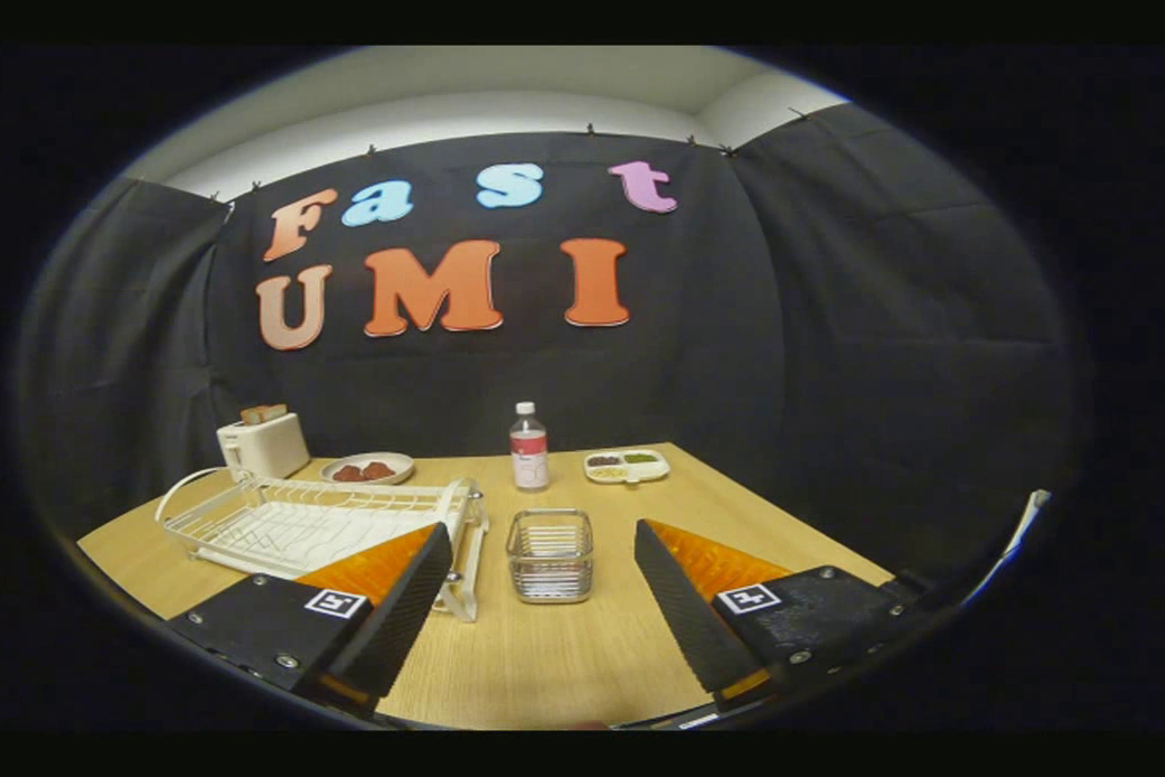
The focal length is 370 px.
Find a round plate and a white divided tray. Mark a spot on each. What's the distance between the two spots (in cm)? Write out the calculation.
Round plate: at (368, 468), depth ~ 69.4 cm
White divided tray: at (627, 466), depth ~ 66.0 cm
Gap in the image plane ~ 51.5 cm
Depth gap = 69.4 - 66.0 = 3.4 cm
Total distance = sqrt(gap in the image plane**2 + depth gap**2) = sqrt(51.5**2 + 3.4**2) = 51.6 cm
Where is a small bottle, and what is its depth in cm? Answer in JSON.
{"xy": [529, 447], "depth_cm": 58.2}
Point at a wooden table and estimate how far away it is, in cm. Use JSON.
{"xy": [533, 656], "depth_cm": 23.7}
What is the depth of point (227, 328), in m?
0.815
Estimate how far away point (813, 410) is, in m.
0.737
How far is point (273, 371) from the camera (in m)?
0.856
